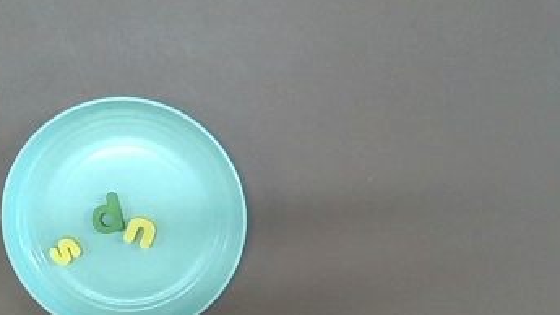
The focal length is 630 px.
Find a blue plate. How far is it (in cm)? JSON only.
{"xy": [124, 198], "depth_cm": 52.8}
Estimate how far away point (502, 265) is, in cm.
53.9
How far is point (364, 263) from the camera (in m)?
0.54
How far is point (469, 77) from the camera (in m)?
0.51
